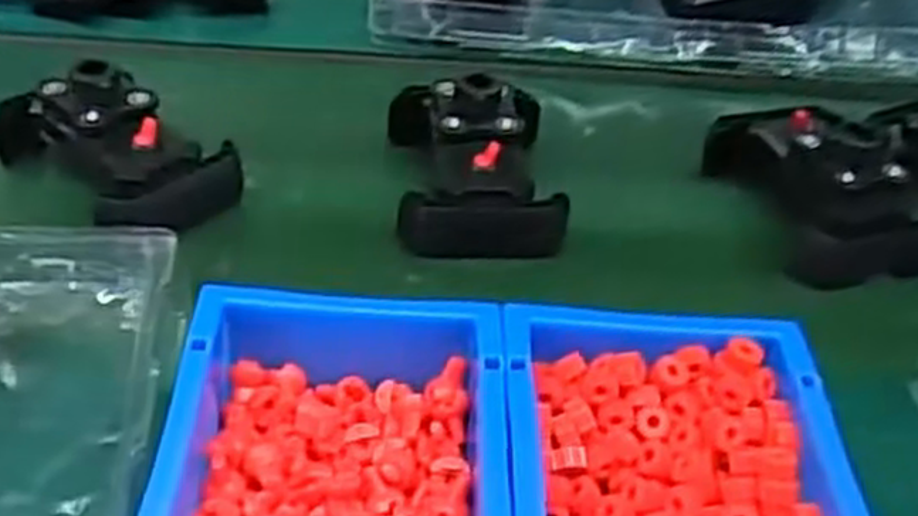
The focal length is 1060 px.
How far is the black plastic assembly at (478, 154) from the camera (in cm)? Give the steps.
Endpoints: (478, 72), (478, 257)
True span ≈ 10.6 cm
Span in pixels = 257 - 72 = 185 px
Distance = focal length · true span / span in pixels = 1060 · 10.6 / 185 = 60.7 cm
